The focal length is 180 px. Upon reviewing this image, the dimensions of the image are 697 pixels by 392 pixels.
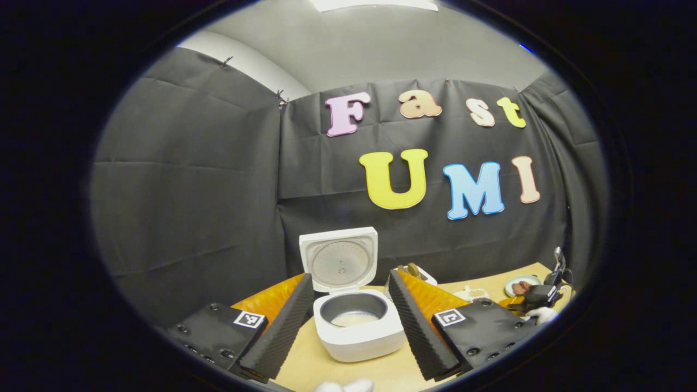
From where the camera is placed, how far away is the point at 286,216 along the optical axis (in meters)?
0.974

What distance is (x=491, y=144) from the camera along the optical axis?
0.688 m

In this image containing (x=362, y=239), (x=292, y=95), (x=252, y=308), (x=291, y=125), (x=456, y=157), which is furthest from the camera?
(x=292, y=95)

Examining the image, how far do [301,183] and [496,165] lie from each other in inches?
43.90

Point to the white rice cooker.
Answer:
(354, 335)

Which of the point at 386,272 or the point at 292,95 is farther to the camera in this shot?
the point at 292,95

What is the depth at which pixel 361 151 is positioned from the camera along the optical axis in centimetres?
89.9

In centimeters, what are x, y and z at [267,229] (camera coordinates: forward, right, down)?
(86.7, -44.7, 19.3)

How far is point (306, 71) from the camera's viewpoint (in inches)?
73.47

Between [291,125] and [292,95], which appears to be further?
[292,95]

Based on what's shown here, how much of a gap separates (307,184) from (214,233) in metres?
0.582

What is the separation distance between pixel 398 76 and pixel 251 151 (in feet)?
7.980

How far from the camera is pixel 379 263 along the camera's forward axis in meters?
0.845

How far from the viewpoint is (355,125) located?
923mm

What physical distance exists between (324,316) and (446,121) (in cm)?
115.1

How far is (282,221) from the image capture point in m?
0.977

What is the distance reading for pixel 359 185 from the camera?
891mm

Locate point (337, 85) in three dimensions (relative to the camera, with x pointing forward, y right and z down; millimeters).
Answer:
(2240, -188, -2071)
